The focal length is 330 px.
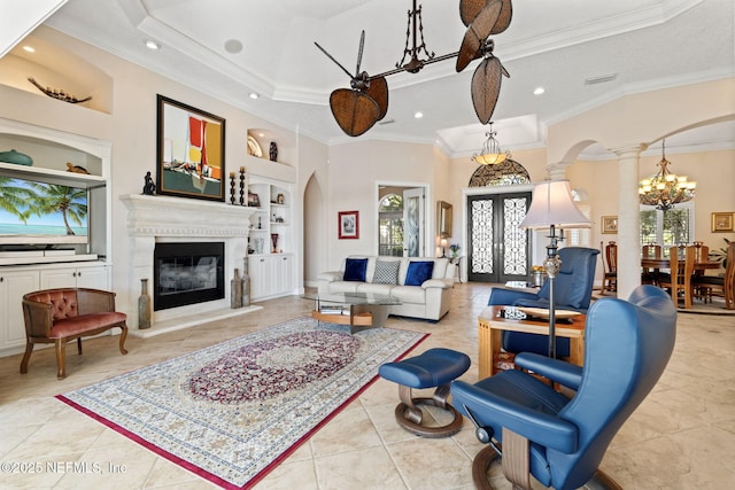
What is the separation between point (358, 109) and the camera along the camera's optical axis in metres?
2.18

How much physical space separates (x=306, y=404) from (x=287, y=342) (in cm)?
143

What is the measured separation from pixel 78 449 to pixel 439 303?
3.76 m

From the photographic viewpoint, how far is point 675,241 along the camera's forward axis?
25.4ft

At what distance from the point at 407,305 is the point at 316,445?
2993 mm

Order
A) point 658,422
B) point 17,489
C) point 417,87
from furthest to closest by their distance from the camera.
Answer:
point 417,87
point 658,422
point 17,489

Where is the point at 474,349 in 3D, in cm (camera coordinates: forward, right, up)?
(351, 115, -112)

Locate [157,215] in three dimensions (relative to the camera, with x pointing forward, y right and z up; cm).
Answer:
(423, -271, 39)

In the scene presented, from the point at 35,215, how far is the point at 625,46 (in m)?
7.02

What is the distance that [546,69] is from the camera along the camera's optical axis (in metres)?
4.46

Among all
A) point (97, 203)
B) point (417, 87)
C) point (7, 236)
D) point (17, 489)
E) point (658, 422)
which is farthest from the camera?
point (417, 87)

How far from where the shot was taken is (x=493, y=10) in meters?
1.48

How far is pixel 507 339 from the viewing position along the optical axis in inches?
116

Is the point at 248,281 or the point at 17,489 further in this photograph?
the point at 248,281

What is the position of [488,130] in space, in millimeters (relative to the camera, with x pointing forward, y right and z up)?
(8211, 3036, 2878)

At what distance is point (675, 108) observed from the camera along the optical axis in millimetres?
4641

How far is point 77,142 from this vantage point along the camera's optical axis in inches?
146

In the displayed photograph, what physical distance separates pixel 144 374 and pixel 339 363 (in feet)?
5.47

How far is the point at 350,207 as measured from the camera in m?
7.48

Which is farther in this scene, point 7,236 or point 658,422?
point 7,236

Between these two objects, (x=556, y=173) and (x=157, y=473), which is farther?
(x=556, y=173)

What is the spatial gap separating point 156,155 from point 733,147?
11268mm

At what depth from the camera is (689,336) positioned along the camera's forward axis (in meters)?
4.05
